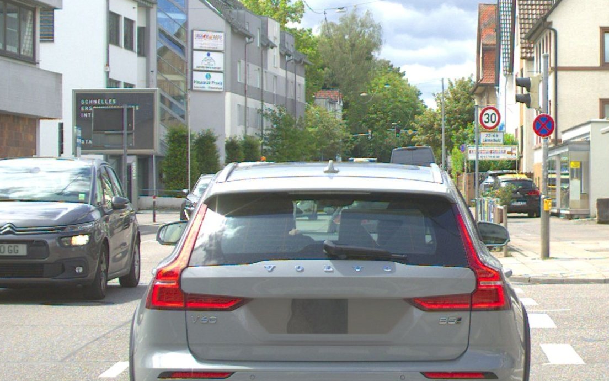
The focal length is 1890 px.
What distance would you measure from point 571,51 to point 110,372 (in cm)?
6325

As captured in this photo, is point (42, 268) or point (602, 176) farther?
point (602, 176)

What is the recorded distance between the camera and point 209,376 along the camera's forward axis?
793 cm

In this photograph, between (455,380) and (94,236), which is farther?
(94,236)

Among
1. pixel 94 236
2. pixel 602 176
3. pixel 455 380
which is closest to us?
pixel 455 380

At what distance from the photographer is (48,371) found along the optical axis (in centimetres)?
1370

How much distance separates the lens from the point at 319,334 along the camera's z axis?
7890mm

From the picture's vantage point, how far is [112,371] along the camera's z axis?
13.5 metres

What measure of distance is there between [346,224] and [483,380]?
4.13 ft

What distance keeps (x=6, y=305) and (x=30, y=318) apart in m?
2.16

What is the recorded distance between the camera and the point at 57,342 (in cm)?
1584

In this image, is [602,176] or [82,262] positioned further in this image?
[602,176]

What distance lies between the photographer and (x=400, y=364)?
7.84 m

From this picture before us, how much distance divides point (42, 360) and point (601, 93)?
205ft

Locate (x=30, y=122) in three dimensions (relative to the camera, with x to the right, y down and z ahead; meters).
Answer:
(-8.61, -2.11, 59.83)

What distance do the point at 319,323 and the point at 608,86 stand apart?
224ft

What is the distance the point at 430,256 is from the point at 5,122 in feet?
160

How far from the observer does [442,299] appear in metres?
7.87

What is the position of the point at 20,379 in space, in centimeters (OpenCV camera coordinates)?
(-198, 130, 1328)

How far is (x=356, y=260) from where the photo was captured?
974 centimetres

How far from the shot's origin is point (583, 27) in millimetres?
75145

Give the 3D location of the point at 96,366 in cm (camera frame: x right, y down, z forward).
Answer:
(-153, 128, 1396)

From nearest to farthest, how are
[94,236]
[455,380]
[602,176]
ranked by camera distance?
[455,380] < [94,236] < [602,176]
